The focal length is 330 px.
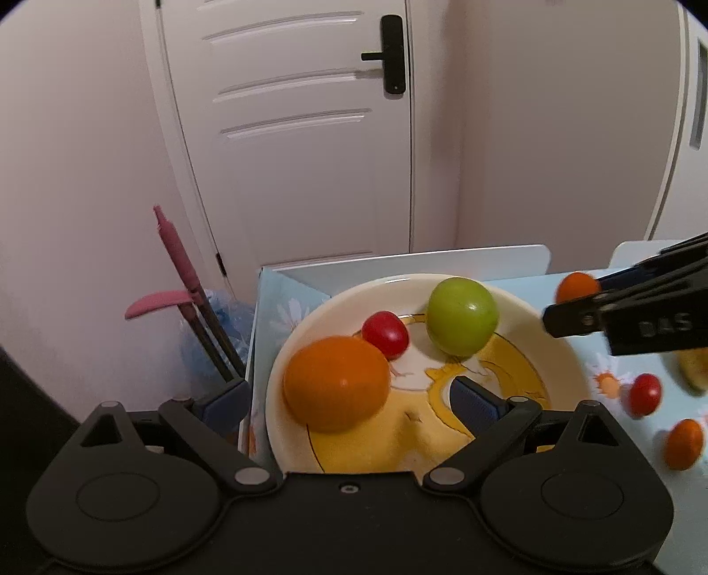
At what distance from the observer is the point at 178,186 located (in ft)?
3.265

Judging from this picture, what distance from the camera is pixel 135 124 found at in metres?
0.691

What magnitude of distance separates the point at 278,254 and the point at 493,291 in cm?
110.9

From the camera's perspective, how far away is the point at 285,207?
3.689 ft

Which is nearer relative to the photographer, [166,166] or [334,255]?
[166,166]

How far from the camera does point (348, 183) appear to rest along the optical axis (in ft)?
3.567

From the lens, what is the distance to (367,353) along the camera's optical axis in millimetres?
182

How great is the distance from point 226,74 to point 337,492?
1.110m

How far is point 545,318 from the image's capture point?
149mm

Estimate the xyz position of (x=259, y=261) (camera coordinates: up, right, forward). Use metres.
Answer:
(0.176, -0.358, 1.268)

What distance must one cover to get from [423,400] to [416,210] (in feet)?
3.550

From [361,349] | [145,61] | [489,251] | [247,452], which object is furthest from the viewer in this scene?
[145,61]

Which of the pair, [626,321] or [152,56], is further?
[152,56]

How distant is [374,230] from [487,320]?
1.068 m

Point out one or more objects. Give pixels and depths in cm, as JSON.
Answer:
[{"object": "plate", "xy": [561, 354], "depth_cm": 18.9}, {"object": "green apple", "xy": [462, 315], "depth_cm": 19.9}, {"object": "large orange", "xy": [336, 382], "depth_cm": 16.5}]

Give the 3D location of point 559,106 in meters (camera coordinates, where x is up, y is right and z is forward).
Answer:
(0.413, 0.433, 0.486)

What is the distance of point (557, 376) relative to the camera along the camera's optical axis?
0.188 m

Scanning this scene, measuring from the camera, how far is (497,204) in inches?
34.86
